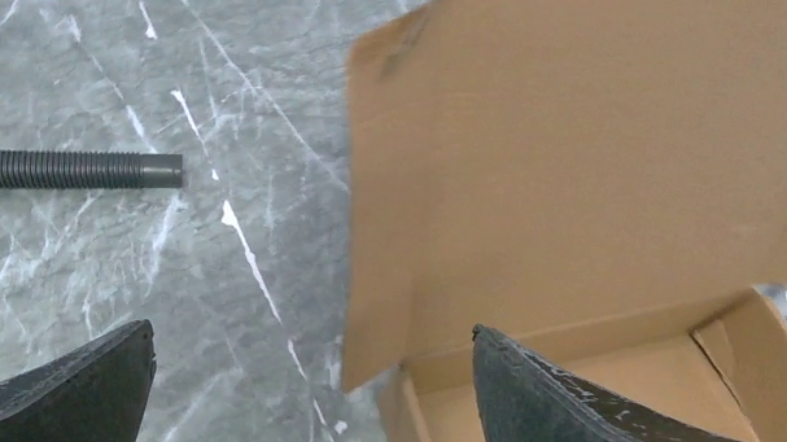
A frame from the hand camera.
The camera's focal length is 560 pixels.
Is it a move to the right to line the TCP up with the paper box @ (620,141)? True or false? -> True
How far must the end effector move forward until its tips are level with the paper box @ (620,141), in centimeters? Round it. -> 13 centimeters
